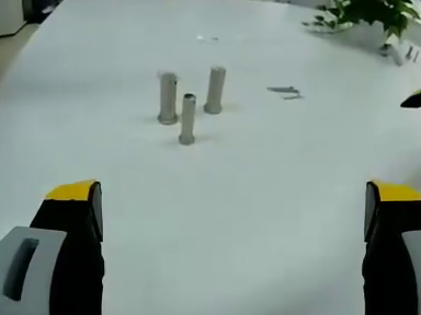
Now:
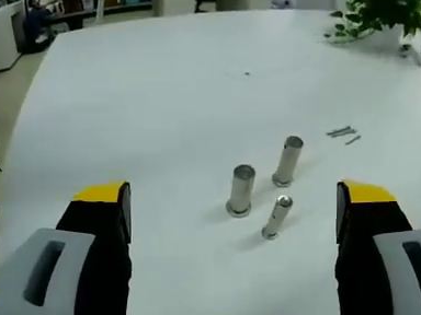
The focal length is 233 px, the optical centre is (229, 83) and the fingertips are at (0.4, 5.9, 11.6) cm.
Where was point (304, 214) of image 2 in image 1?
[218, 136]
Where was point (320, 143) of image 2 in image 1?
[259, 94]
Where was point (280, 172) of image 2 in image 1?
[210, 100]
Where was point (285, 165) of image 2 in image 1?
[213, 92]
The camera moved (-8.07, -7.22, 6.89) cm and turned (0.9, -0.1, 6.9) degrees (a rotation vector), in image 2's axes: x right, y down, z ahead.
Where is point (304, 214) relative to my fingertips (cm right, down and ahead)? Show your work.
Match in image 1: (218, 136)
Lens distortion: too large to triangulate
Depth by eye ≈ 21.7 cm
Right of the camera ≈ 8.2 cm
Down from the camera ≈ 14.5 cm
Offset = (right, down, depth) - fingertips = (8.2, 14.5, 21.7) - (0.4, 5.9, 11.6) = (7.8, 8.6, 10.1) cm
Would closing now pinch that exact spot? no
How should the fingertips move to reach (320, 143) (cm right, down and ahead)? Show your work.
Match in image 1: (259, 94)
Lens distortion: too large to triangulate
Depth by eye ≈ 32.1 cm
Right of the camera ≈ 13.6 cm
Down from the camera ≈ 9.1 cm
Offset = (right, down, depth) - fingertips = (13.6, 9.1, 32.1) - (0.4, 5.9, 11.6) = (13.2, 3.2, 20.5) cm
Would closing now pinch that exact spot? no
